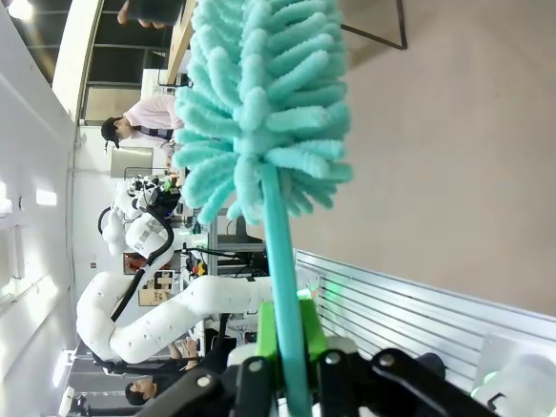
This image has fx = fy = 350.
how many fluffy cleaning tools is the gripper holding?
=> the gripper is holding one.
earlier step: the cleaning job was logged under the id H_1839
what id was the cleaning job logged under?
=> the cleaning job was logged under the id H_1839.
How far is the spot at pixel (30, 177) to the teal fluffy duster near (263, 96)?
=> 164.1 inches.
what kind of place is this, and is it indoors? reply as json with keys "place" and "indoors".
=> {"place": "robotics lab or workshop", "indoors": true}
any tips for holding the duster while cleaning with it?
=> grip it firmly by the handle and let the soft fluffy end brush lightly over the surface.
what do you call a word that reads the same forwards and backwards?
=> it's called a palindrome.
